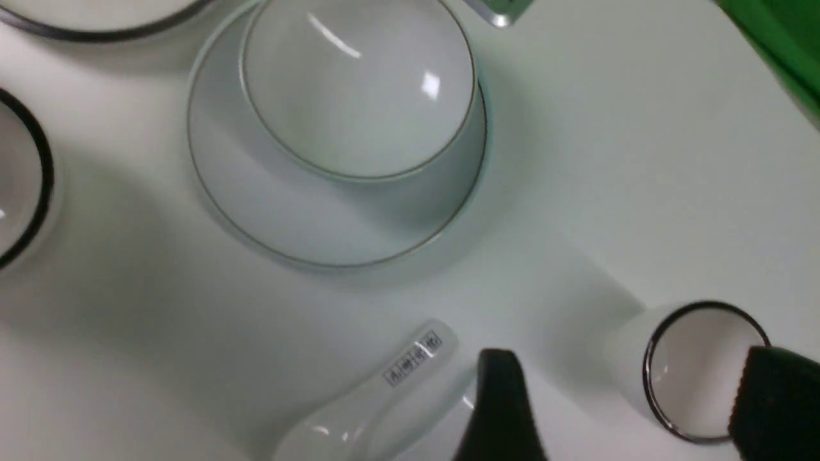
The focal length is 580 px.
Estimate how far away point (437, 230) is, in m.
0.360
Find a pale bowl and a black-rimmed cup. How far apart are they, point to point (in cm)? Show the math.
Pale bowl: pixel (358, 89), depth: about 35.7 cm
Black-rimmed cup: pixel (696, 365), depth: about 35.4 cm
Offset in the image plane: about 26.5 cm
Depth offset = 35.7 - 35.4 = 0.3 cm
Distance = sqrt(offset in the image plane^2 + depth offset^2) = sqrt(26.5^2 + 0.3^2) = 26.5 cm
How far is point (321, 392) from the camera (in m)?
0.353
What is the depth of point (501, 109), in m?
0.385
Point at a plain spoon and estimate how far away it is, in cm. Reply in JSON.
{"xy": [420, 429], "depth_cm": 36.1}
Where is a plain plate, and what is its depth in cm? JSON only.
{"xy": [288, 221], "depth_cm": 35.0}
